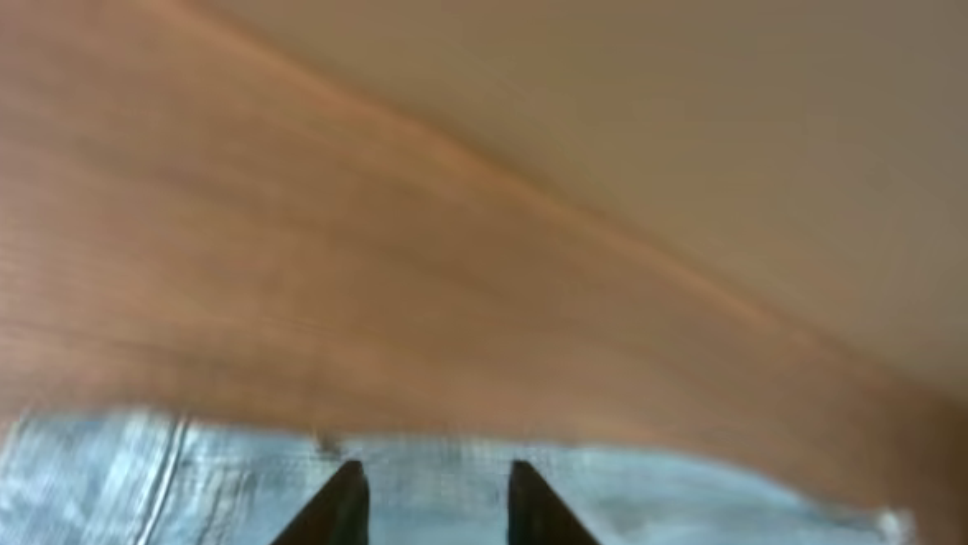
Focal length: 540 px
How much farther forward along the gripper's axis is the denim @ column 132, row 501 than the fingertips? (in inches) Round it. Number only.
3
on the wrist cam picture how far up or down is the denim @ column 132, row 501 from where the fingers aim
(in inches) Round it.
3 down
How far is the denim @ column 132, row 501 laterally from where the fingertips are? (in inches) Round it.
4 left
